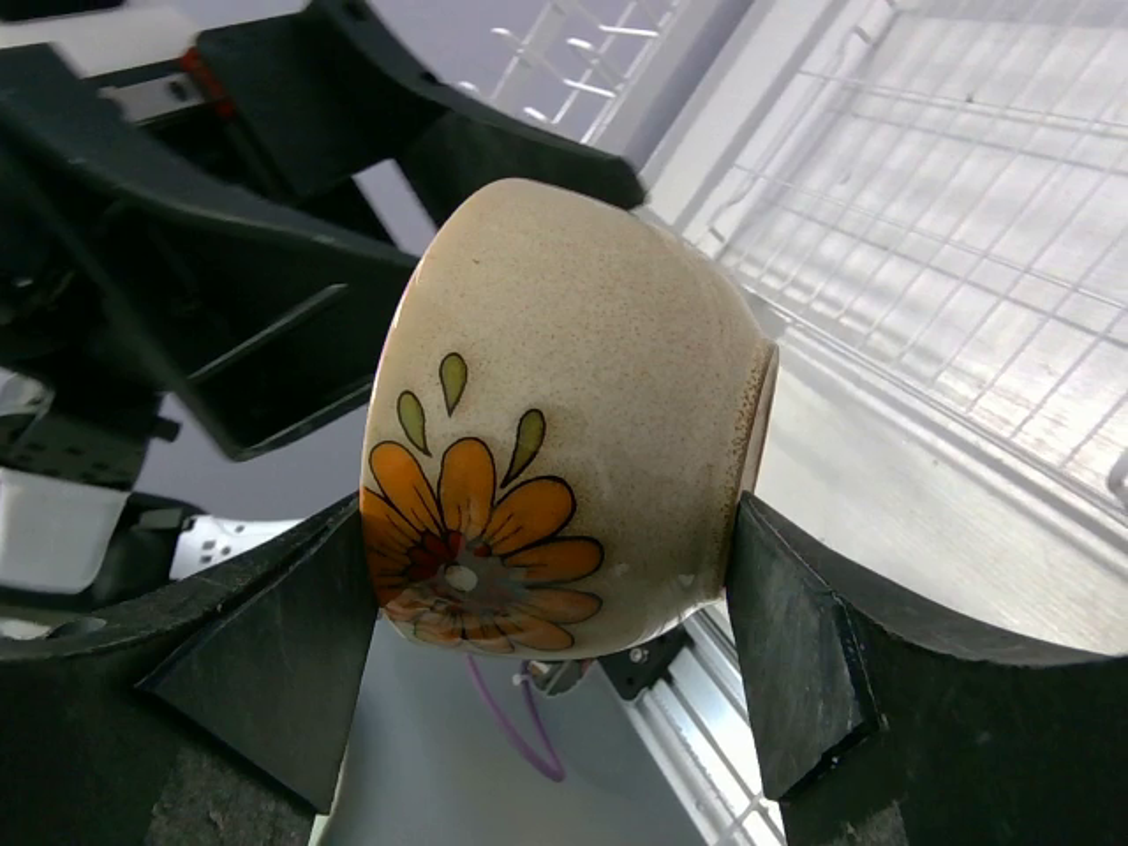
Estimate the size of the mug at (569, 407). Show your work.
Physical size ≈ 9.3 cm
Opposite edges: (508, 655), (619, 210)
Size in pixels = √((619 - 508)² + (655 - 210)²) = 459 px
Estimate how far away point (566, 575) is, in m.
0.124
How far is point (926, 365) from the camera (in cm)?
43.3
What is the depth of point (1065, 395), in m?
0.369
